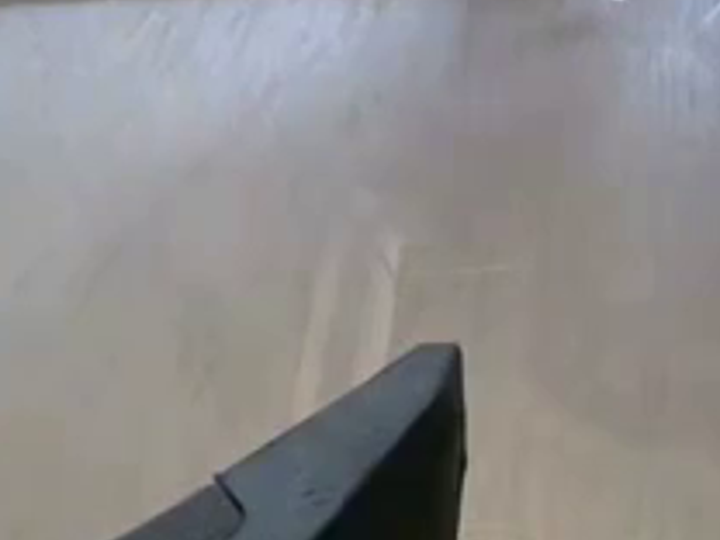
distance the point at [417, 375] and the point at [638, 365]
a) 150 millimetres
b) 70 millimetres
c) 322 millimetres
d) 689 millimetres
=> c) 322 millimetres
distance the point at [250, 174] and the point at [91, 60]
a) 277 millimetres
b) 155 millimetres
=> b) 155 millimetres
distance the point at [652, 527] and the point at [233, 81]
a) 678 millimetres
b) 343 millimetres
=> b) 343 millimetres
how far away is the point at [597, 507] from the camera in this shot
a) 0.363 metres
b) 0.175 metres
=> a) 0.363 metres
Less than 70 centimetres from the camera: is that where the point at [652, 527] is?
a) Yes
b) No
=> a) Yes
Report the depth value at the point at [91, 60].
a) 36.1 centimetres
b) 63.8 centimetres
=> b) 63.8 centimetres
